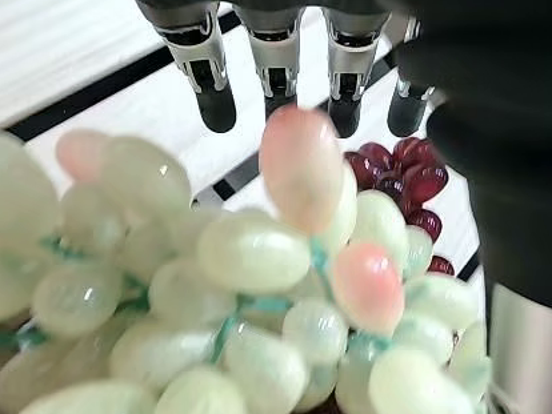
I'd like the distance from the camera to point (x=115, y=171).
A. 6.1 cm B. 13.2 cm
-> B
Camera distance of point (x=488, y=292)?
A. 4.5 cm B. 10.3 cm C. 6.8 cm
-> C
When you look at this photo, can you tell me which of the two, point (x=476, y=163) or point (x=290, y=157), is positioned farther away from the camera that took it?
A. point (x=476, y=163) B. point (x=290, y=157)
-> B
Could you estimate how far point (x=280, y=55) is from the camera?
A. 25.2 cm B. 13.2 cm C. 91.6 cm D. 48.1 cm
-> B
